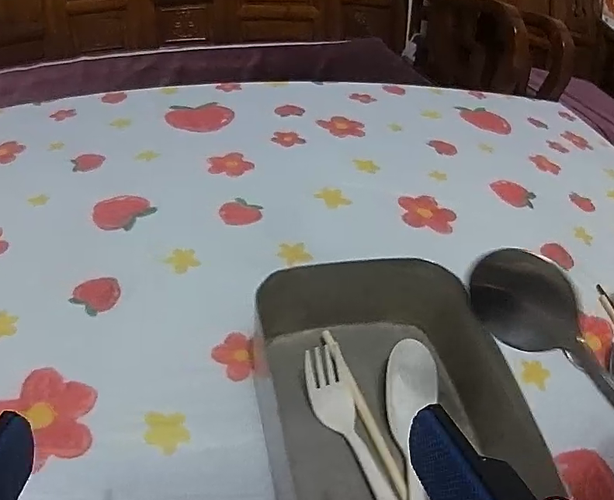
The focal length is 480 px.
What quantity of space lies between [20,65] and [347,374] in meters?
1.191

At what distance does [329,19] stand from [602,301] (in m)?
1.072

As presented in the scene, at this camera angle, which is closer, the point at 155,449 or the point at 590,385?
the point at 155,449

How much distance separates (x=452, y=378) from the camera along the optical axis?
277 millimetres

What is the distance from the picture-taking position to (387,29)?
48.34 inches

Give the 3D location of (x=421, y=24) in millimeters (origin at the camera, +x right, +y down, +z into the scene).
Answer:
(312, -570, 1104)

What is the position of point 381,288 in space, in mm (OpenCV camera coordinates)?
(45, 22, 283)

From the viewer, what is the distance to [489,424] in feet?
0.780

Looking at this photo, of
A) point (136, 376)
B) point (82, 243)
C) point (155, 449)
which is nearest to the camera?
point (155, 449)

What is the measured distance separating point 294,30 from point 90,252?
3.389ft

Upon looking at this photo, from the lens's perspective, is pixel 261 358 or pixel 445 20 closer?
pixel 261 358

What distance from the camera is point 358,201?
16.46 inches

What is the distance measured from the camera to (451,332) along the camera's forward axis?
0.277 metres

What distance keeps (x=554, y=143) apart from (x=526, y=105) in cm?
14.1

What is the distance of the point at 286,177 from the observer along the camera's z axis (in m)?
0.435

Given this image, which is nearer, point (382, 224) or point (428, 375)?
point (428, 375)

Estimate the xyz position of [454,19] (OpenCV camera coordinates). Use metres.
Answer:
(0.344, -0.506, 0.938)

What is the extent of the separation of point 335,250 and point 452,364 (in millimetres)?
128

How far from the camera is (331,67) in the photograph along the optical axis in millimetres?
1041

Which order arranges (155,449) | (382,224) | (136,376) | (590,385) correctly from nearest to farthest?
1. (155,449)
2. (136,376)
3. (590,385)
4. (382,224)

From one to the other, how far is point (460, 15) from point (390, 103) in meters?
0.498

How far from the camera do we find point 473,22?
875mm

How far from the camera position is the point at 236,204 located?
397 millimetres
